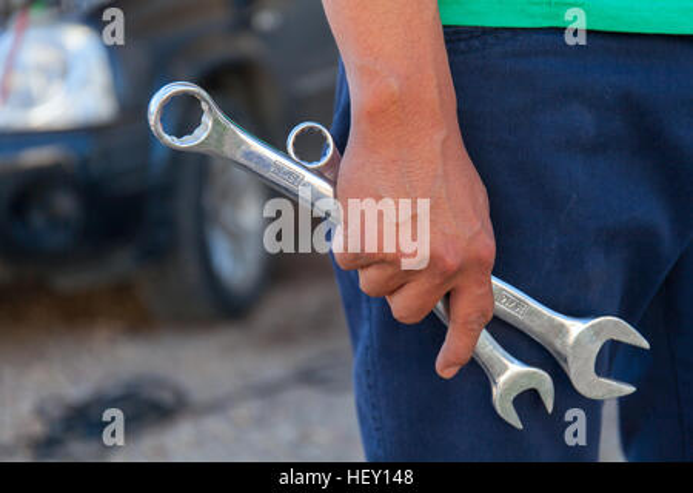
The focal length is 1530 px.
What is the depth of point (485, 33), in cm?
175.6
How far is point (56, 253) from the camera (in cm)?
395.8
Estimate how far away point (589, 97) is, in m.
1.766
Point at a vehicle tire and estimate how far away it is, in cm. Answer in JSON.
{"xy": [210, 239], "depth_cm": 439.2}
